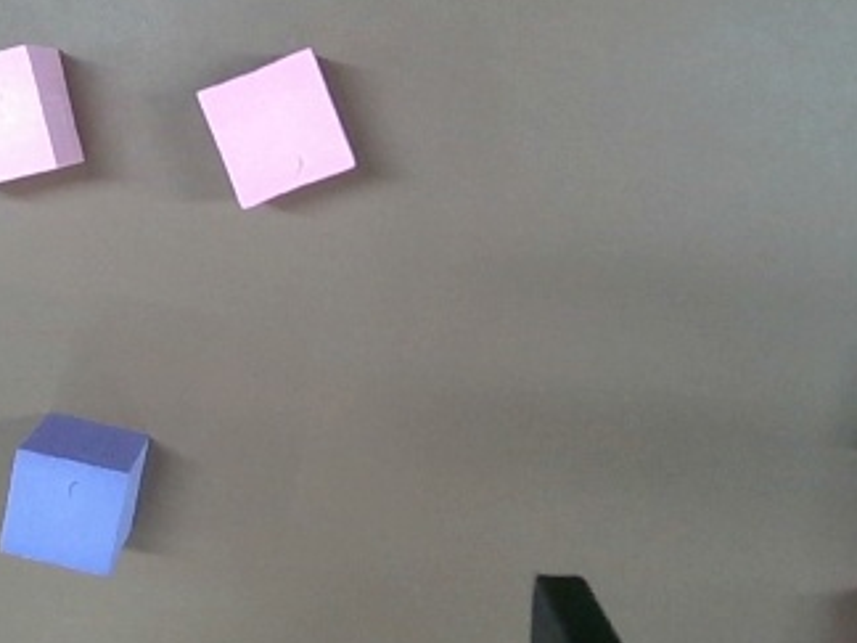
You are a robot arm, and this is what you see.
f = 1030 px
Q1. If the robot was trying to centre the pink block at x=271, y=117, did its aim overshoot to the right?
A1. Yes.

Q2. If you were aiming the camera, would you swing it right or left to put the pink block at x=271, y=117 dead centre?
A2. Left.

